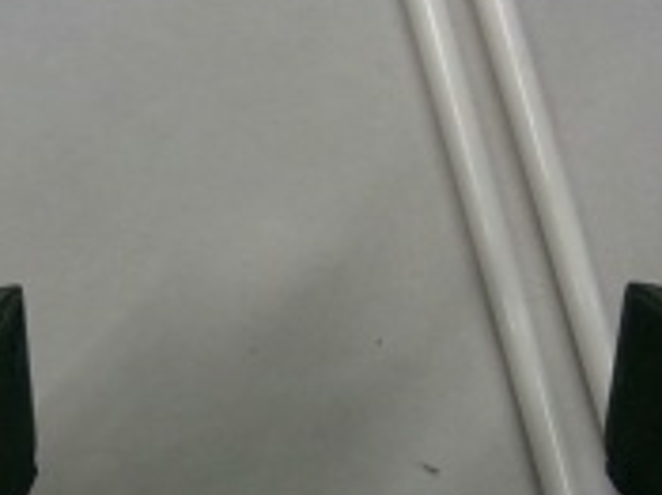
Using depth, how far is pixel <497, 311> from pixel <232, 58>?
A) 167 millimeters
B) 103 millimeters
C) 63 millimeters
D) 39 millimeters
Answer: C
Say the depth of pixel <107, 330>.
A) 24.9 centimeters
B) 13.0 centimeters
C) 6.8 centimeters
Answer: B
